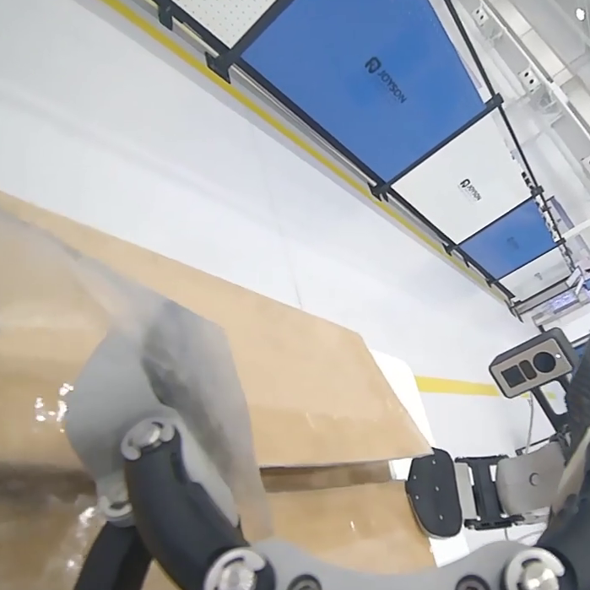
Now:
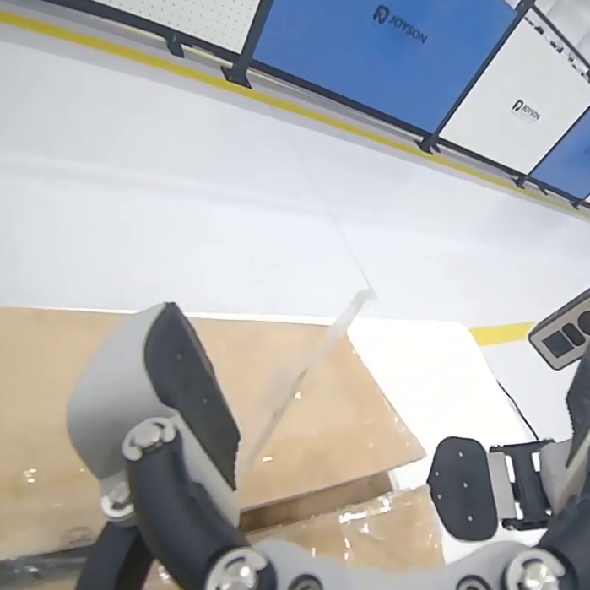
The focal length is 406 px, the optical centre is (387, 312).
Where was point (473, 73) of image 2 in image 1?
[434, 143]
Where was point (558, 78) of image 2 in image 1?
[502, 171]
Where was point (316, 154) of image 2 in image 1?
[278, 166]
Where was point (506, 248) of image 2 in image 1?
[425, 304]
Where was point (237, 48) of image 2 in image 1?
[229, 42]
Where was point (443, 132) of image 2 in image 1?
[395, 185]
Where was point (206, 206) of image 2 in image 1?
[161, 182]
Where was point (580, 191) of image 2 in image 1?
[496, 271]
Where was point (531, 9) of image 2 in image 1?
[497, 108]
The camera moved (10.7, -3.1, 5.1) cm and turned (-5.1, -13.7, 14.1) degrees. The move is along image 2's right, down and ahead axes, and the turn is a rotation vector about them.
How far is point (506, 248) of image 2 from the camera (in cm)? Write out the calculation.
Match in image 1: (425, 304)
Lens distortion: small
Without the rotation = (425, 304) rotated by (5.1, 13.7, -14.1) degrees = (519, 245)
Disparity in x = 519 - 506 = 13 px
Pixels from centre = 519 - 387 = 132 px
Depth = (focal length * move right - pixels from centre * move ahead) / disparity = (406 * 10.7 - 132 * 5.1) / 13 = (4344.2 - 673.2) / 13 = 3671 / 13 = 282.4 cm
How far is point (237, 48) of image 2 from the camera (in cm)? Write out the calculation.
Match in image 1: (229, 42)
Lens distortion: too large to triangulate
Estimated depth ~ 199.6 cm
